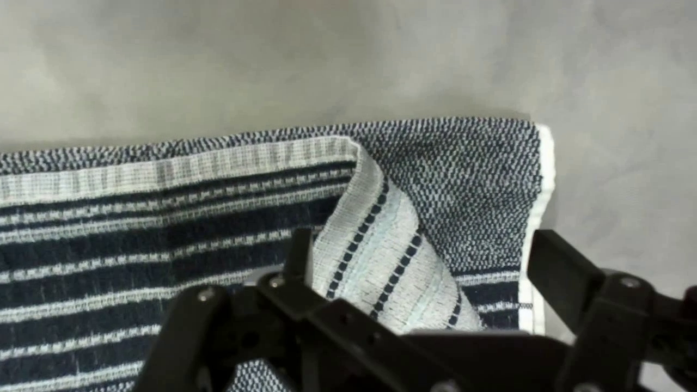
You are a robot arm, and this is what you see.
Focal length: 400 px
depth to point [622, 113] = 0.26 metres
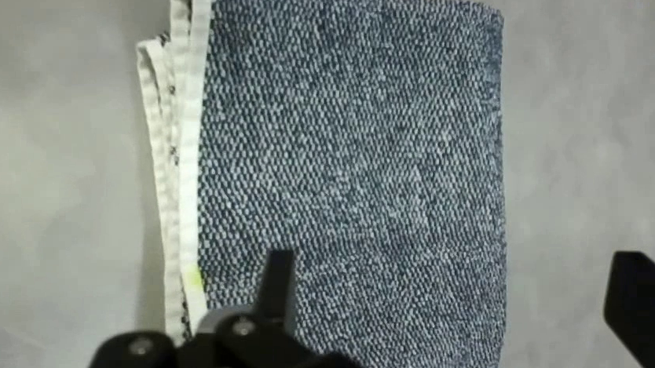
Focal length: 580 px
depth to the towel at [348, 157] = 0.28 metres
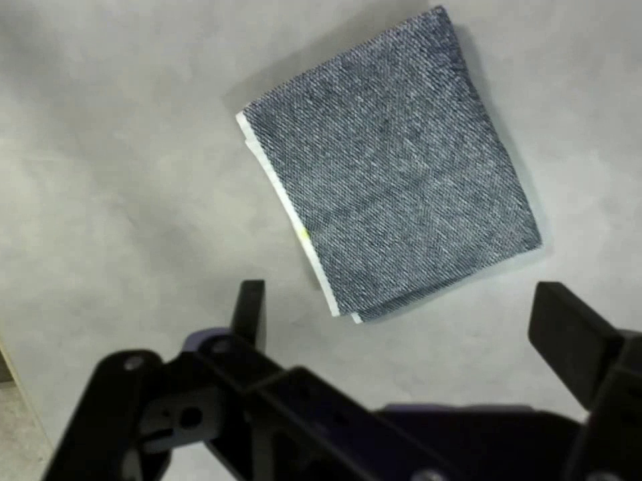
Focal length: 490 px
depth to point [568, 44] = 0.45 metres
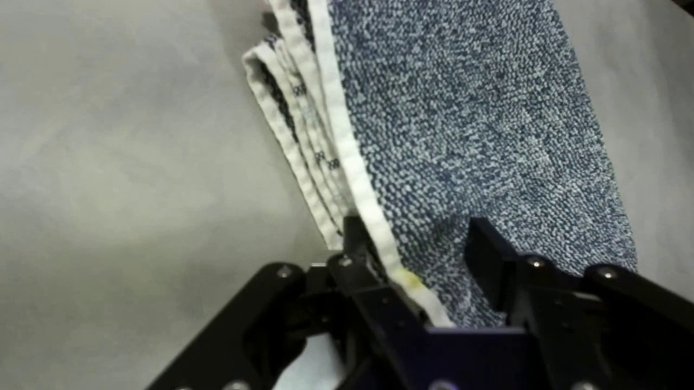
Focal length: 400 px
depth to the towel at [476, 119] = 0.19 metres
